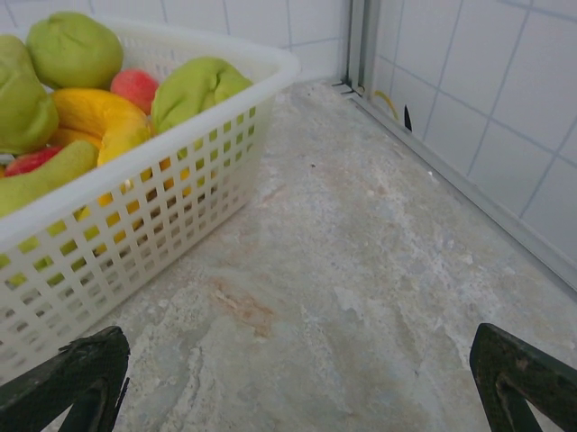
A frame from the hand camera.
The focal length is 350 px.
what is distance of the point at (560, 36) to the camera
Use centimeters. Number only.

24.9

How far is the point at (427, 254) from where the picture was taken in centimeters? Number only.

23.6

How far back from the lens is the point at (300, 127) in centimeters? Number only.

36.8

